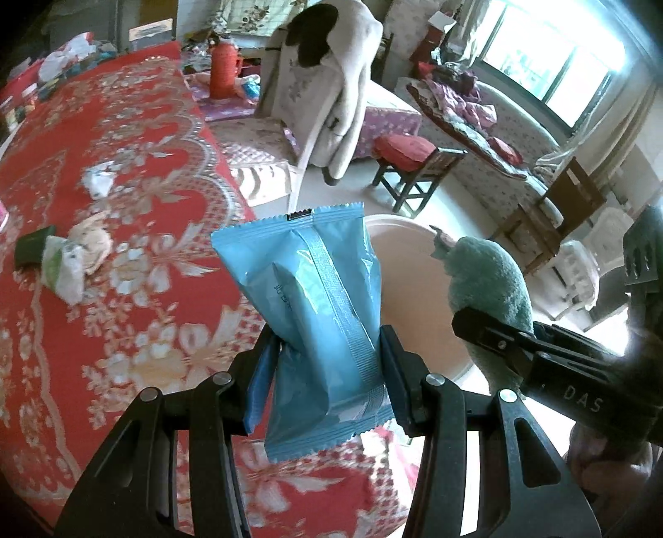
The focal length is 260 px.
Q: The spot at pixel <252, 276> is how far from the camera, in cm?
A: 10.3 cm
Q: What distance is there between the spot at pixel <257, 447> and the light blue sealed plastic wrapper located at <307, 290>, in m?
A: 0.135 m
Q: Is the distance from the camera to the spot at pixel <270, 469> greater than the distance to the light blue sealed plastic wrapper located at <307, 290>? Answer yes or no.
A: Yes
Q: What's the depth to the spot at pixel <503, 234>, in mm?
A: 1690 mm
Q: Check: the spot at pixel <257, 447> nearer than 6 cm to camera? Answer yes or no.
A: No
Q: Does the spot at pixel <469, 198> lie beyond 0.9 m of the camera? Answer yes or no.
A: Yes
